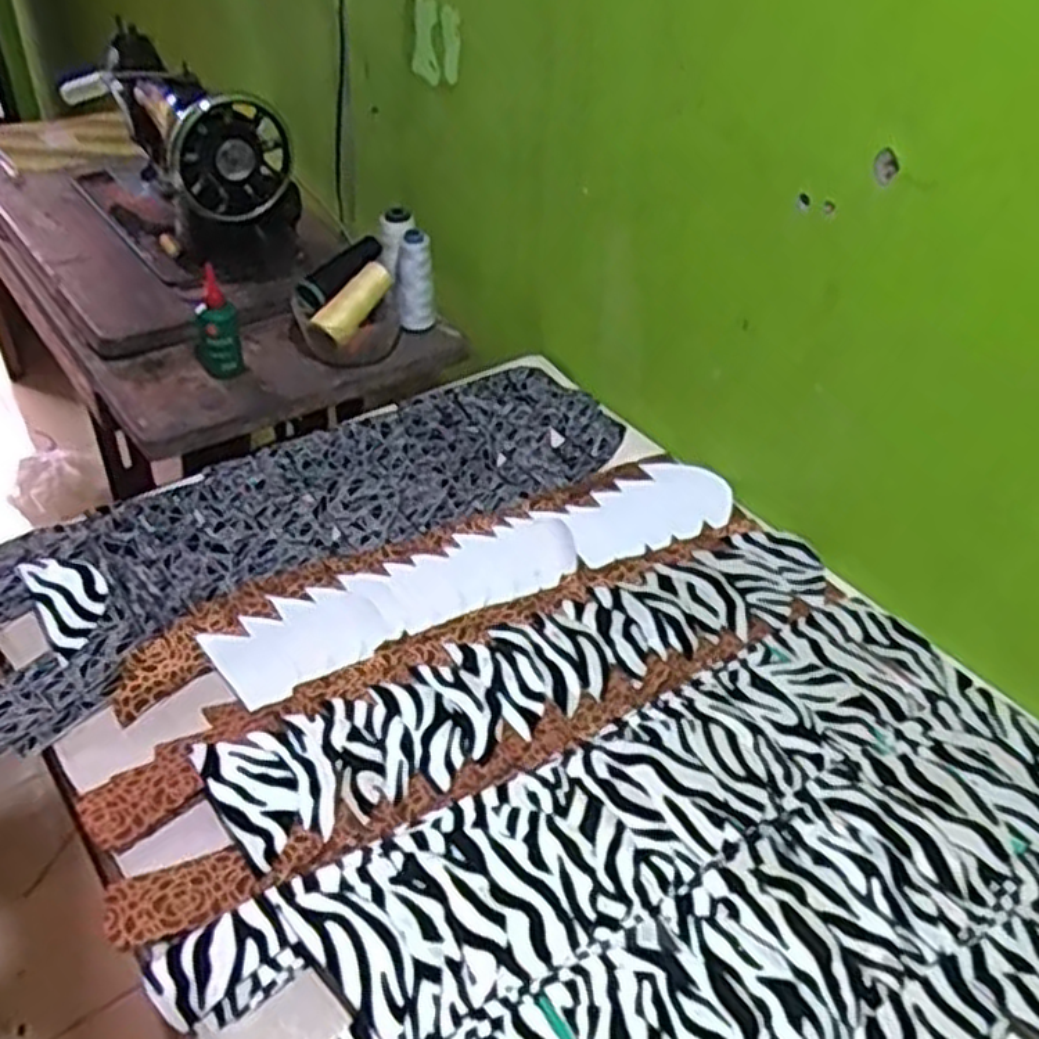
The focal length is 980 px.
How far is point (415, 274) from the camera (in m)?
1.099
